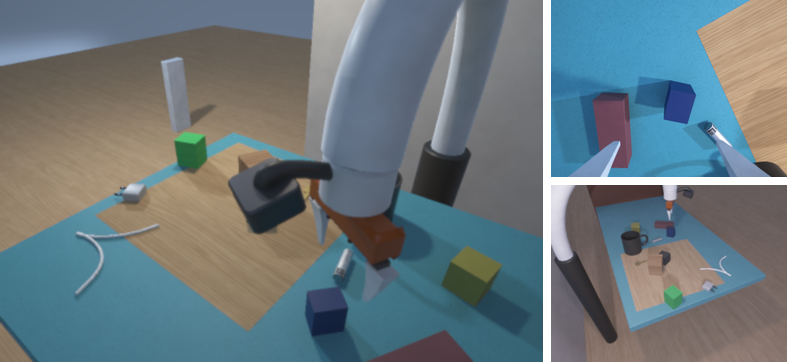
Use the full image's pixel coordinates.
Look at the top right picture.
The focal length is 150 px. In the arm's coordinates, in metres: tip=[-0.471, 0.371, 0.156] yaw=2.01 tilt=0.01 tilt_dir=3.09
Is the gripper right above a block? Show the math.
Block: pixel (679, 102)
Spot straight below the gripper: (667, 109)
Offset right in the image: about 0.013 m
Offset up in the image: about 0.008 m
Image right, in the arm's axes = (cos(yaw), sin(yaw)) = (cos(2.01), sin(2.01)) = (-0.425, 0.905)
Image up, in the arm's axes = (-sin(yaw), cos(yaw)) = (-0.905, -0.425)
Move = offset right * image right + offset up * image up = 0.013 * (-0.425, 0.905) + 0.008 * (-0.905, -0.425) = (-0.013, 0.008) m
Goal = tip + move = (-0.471, 0.371) + (-0.013, 0.008) = (-0.484, 0.379) m
Distance to move = sqrt((-0.013)^2 + 0.008^2) = 0.015 m
Lined up (within 0.02 m)? 0.015 < 0.02, so yes
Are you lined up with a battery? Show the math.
Battery: pixel (715, 133)
Spot straight below the gripper: (667, 109)
Offset right in the image: about 0.067 m
Offset up in the image: about -0.051 m
Image right, in the arm's axes = (cos(yaw), sin(yaw)) = (cos(2.01), sin(2.01)) = (-0.425, 0.905)
Image up, in the arm's axes = (-sin(yaw), cos(yaw)) = (-0.905, -0.425)
Move = offset right * image right + offset up * image up = 0.067 * (-0.425, 0.905) + (-0.051) * (-0.905, -0.425) = (0.018, 0.082) m
Goal = tip + move = (-0.471, 0.371) + (0.018, 0.082) = (-0.453, 0.453) m
Distance to move = sqrt(0.018^2 + 0.082^2) = 0.084 m
Lined up (within 0.02 m)? 0.084 >= 0.02, so no
